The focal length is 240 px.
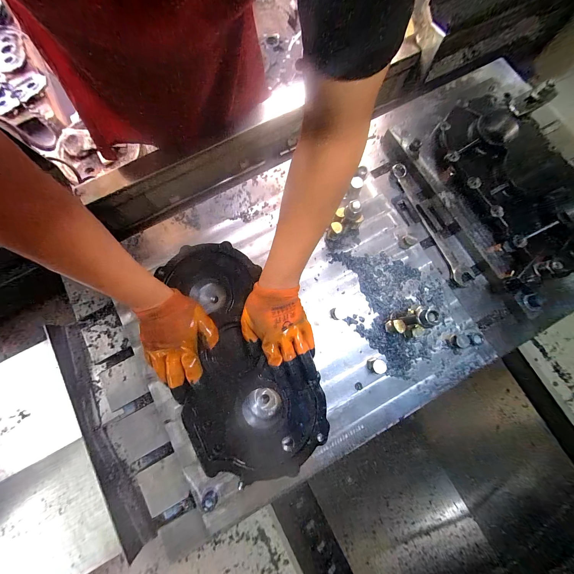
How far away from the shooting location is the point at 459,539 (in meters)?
0.72

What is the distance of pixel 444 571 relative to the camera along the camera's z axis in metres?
0.71

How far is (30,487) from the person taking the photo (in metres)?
0.54

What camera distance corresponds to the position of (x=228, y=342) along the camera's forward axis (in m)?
0.45

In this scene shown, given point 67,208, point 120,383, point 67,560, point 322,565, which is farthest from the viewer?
point 322,565

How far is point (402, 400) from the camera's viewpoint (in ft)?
1.46

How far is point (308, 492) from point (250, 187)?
3.658 feet

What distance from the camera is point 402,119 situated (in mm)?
578

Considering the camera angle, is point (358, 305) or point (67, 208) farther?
point (358, 305)

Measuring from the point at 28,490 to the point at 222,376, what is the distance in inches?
21.77

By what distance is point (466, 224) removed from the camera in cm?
52.9

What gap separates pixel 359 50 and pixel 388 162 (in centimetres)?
34.2

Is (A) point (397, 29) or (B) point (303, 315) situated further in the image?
(B) point (303, 315)

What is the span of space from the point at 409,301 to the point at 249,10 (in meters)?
0.76

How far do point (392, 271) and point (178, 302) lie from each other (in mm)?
405

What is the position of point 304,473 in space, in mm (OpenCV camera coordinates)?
(31, 323, 422)

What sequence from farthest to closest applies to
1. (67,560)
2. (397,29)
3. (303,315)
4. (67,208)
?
(67,560) → (303,315) → (67,208) → (397,29)

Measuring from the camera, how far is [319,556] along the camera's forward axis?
2.929 feet

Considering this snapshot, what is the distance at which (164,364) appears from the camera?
395 millimetres

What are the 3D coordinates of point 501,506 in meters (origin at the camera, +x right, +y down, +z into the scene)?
(0.631, 0.644, 0.714)

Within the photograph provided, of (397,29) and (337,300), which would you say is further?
(337,300)

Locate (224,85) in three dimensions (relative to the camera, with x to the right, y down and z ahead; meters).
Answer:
(-0.166, -0.536, 0.647)

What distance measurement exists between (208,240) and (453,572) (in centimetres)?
114.4
